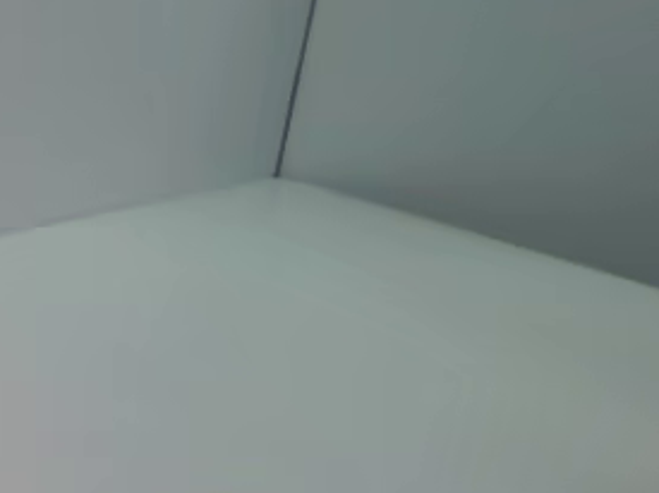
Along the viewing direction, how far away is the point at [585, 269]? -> About 839 millimetres
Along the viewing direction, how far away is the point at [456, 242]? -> About 843 millimetres
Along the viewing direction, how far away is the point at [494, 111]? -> About 912 millimetres
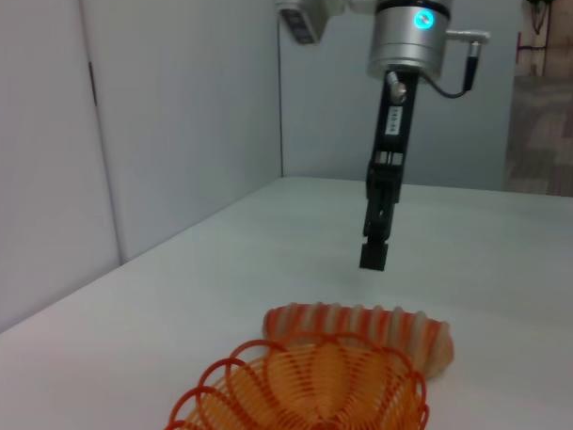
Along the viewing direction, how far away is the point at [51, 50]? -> About 507 millimetres
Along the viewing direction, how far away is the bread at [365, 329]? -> About 401 millimetres
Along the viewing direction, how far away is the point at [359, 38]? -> About 884 millimetres
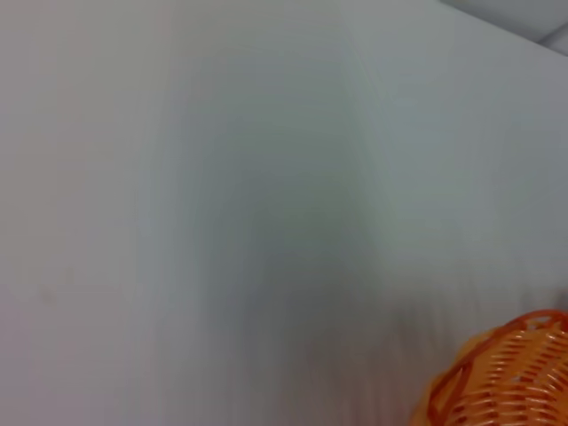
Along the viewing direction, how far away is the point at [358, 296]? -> About 263 millimetres
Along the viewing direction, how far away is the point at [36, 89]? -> About 214 millimetres
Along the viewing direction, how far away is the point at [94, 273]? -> About 199 millimetres
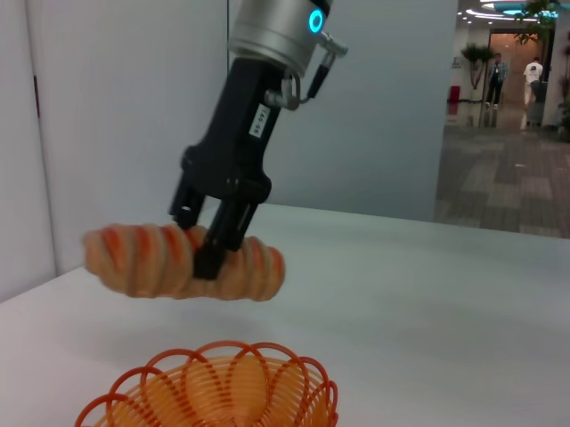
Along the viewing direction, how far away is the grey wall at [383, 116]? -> About 902 millimetres
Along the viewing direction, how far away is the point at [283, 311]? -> About 511 millimetres
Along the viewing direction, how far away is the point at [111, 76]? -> About 630 millimetres
